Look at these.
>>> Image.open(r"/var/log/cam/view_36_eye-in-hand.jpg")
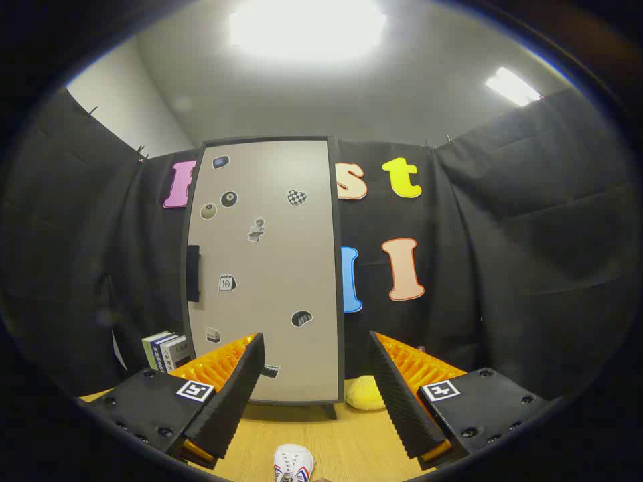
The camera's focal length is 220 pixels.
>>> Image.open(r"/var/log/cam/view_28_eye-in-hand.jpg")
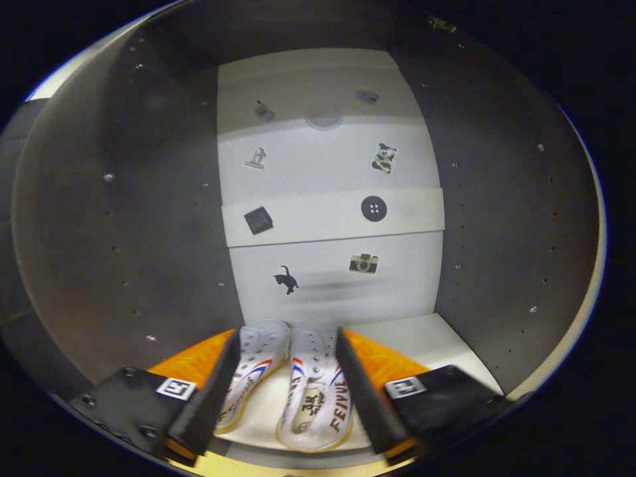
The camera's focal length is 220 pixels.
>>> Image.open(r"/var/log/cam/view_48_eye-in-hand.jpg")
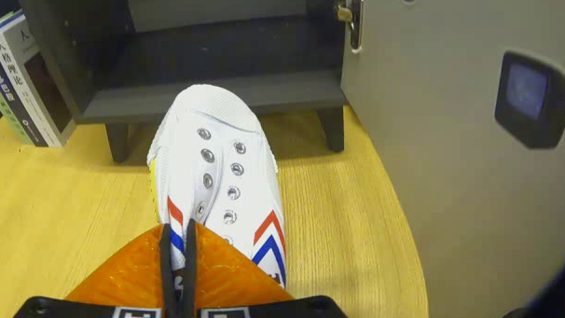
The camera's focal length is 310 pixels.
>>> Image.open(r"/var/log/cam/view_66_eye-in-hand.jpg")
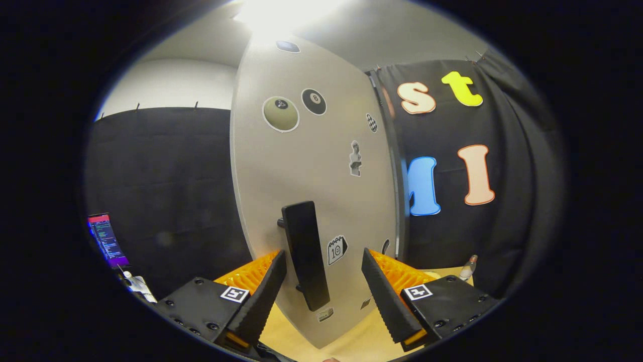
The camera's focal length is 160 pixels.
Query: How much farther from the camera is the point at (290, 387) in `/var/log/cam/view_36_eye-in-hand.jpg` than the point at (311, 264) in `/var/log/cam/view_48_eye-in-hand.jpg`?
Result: 99 millimeters.
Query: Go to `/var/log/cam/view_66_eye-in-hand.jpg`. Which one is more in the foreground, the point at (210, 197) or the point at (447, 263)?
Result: The point at (447, 263).
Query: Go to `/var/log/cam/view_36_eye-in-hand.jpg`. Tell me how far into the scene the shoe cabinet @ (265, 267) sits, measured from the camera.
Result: 468 millimeters.
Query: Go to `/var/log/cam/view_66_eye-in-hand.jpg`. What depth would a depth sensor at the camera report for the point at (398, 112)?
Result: 668 millimeters.
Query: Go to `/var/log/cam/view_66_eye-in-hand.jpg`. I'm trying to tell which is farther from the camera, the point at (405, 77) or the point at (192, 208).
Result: The point at (192, 208).
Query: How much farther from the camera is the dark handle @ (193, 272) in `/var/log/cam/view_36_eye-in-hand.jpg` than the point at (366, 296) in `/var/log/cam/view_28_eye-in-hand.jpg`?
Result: 116 millimeters.
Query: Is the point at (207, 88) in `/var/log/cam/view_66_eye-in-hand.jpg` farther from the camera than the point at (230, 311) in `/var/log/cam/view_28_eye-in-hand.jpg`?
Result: Yep.
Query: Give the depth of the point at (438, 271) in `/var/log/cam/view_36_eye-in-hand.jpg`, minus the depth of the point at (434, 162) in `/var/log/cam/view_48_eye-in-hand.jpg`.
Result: 640 millimeters.
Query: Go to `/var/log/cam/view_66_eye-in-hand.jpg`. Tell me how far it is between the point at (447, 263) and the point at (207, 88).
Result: 2339 millimeters.
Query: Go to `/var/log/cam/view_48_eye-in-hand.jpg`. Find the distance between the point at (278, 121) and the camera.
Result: 471 millimeters.
